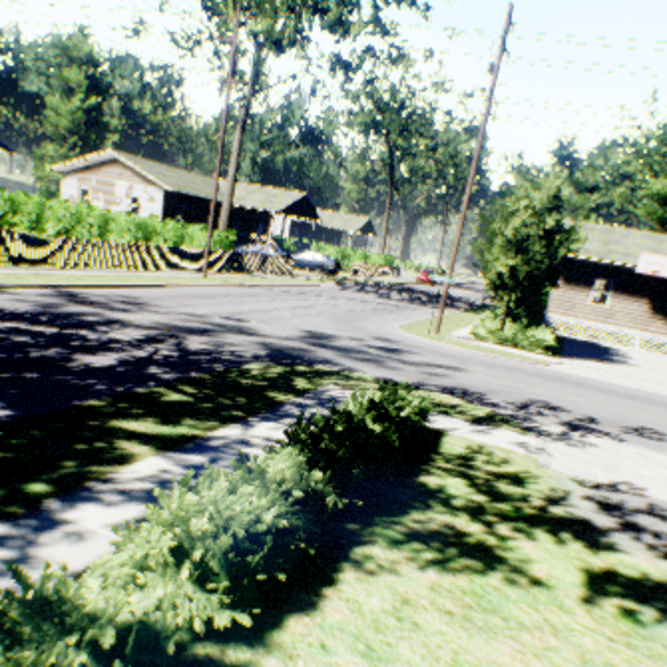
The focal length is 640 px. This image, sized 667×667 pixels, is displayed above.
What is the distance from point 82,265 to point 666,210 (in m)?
38.8

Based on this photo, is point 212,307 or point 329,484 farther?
point 212,307

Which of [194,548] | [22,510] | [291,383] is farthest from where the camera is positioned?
[291,383]

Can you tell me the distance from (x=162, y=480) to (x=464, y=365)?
14431mm

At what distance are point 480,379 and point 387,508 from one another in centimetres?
1101

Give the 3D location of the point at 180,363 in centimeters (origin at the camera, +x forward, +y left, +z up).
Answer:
(1340, 326, -67)

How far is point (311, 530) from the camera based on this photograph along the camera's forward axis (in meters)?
6.28

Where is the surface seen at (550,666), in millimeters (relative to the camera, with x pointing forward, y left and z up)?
(5088, -1806, -2770)

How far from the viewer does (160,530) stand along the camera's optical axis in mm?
4569

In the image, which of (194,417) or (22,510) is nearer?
(22,510)

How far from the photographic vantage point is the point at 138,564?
4682 millimetres

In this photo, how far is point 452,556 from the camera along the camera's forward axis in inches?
266

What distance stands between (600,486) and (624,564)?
2.99 metres

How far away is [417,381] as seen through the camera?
1622 centimetres

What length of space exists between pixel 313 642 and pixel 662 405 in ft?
58.0

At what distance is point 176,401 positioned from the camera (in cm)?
1023

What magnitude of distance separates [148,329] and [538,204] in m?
15.7

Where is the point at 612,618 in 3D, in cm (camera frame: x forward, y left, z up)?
(608, -273, -280)

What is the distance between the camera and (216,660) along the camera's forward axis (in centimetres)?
436

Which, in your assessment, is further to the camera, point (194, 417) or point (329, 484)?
point (194, 417)

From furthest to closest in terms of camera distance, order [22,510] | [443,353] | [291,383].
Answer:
[443,353] > [291,383] > [22,510]

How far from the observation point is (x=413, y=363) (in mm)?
18687

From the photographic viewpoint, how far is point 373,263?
7119cm
